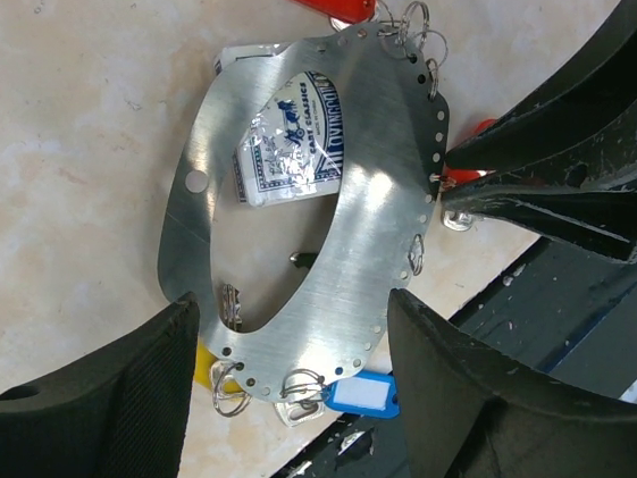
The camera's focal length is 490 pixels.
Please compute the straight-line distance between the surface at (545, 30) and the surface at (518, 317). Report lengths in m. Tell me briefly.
Roughly 0.159 meters in a straight line.
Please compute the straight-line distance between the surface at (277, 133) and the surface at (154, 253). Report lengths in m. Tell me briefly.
Roughly 0.074 meters in a straight line.
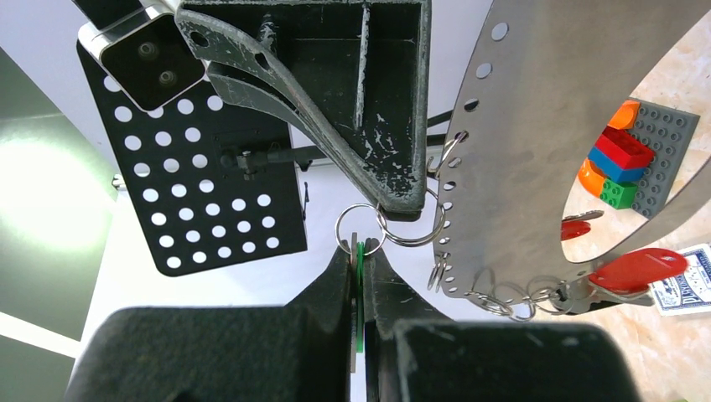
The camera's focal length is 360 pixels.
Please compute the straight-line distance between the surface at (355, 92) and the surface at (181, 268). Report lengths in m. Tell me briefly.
Roughly 0.617 meters in a straight line.
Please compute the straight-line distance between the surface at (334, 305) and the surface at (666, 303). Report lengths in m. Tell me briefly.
Roughly 0.495 meters in a straight line.
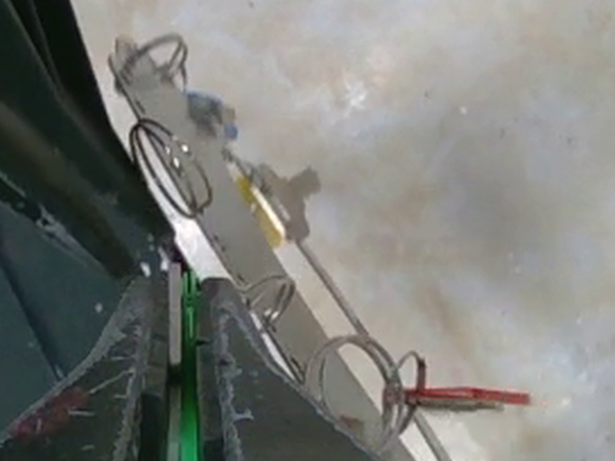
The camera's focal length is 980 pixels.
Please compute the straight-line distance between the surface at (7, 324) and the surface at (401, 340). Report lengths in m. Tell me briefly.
Roughly 0.156 meters in a straight line.
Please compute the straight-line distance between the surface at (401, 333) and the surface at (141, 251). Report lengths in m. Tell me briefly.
Roughly 0.158 meters in a straight line.
